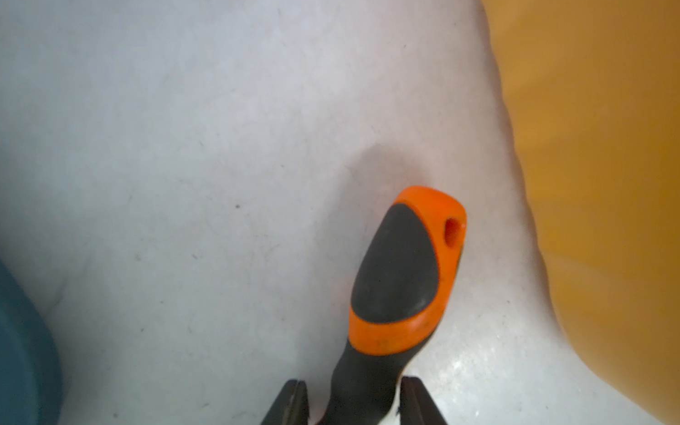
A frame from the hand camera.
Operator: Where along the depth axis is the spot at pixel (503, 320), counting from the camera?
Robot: 4.0 inches.
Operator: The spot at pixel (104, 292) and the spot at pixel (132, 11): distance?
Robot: 2.8 inches.
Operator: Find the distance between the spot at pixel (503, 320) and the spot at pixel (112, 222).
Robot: 4.8 inches.
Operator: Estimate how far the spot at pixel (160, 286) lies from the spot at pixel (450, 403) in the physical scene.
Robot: 3.8 inches.
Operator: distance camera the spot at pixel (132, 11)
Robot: 3.3 inches.
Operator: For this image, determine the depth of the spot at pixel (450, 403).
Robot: 4.0 inches.
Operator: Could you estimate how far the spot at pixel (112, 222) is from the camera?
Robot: 3.3 inches.
